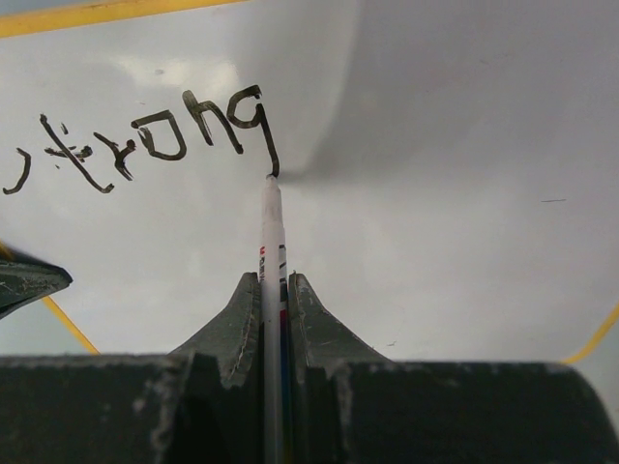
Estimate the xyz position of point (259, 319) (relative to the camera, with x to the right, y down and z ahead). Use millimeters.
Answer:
(-12, 20, 97)

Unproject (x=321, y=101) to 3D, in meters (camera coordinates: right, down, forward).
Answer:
(0.004, -0.047, 0.151)

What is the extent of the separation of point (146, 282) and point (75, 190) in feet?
0.229

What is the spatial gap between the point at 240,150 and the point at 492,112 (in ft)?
0.315

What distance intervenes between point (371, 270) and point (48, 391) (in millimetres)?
191

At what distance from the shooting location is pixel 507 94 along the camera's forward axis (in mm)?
155

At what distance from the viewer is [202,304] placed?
0.790ft

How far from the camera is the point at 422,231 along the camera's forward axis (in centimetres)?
19.9

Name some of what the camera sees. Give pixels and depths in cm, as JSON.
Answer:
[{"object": "held marker", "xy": [270, 222], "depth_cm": 14.4}]

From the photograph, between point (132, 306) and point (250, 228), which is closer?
point (250, 228)

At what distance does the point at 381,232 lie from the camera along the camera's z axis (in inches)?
7.75

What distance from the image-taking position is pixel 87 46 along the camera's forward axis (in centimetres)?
13.6

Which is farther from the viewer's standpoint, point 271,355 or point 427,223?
point 427,223

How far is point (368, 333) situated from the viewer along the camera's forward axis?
0.253 meters

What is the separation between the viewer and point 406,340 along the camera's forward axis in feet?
0.840

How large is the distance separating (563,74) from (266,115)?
0.105 metres

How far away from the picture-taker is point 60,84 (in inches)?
5.71

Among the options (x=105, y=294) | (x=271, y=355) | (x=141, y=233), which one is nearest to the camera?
(x=271, y=355)
